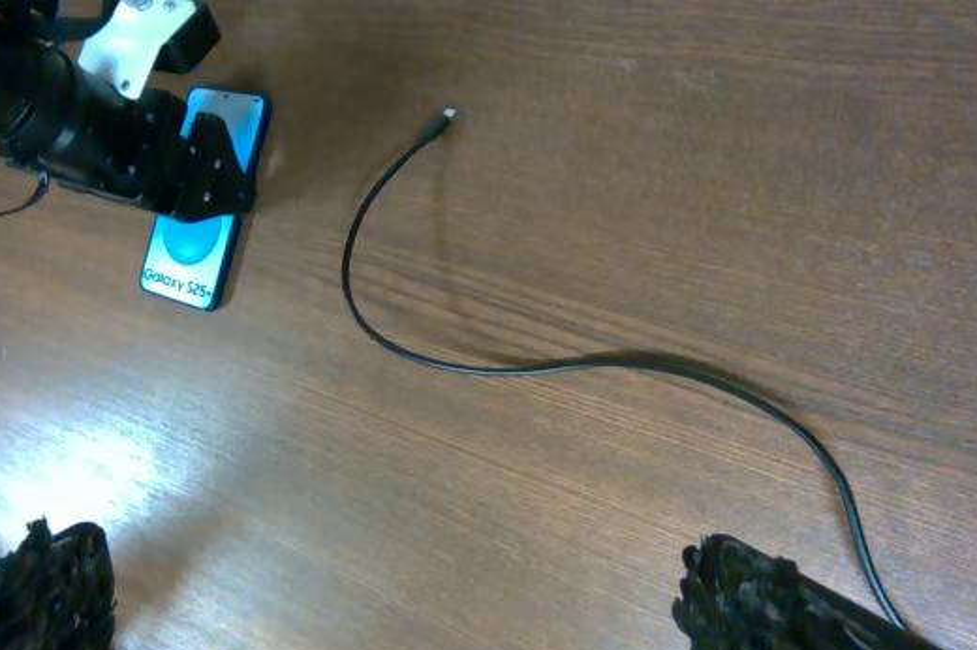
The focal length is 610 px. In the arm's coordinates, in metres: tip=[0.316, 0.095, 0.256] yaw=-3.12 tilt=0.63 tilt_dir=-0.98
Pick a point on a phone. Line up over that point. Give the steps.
Phone: pixel (190, 252)
Where the gripper would land: (583, 438)
Error right in the image: about -0.271 m
Error up in the image: about 0.125 m
Image right, in the arm's axes = (cos(yaw), sin(yaw)) = (cos(-3.12), sin(-3.12)) = (-1.000, -0.022)
Image up, in the arm's axes = (-sin(yaw), cos(yaw)) = (0.022, -1.000)
Move = error right * image right + error up * image up = -0.271 * (-1.000, -0.022) + 0.125 * (0.022, -1.000) = (0.274, -0.119) m
Target = tip + move = (0.316, 0.095) + (0.274, -0.119) = (0.590, -0.024) m
Length of the move = sqrt(0.274^2 + (-0.119)^2) = 0.299 m
Lined up already (within 0.02 m)? 0.299 >= 0.02, so no
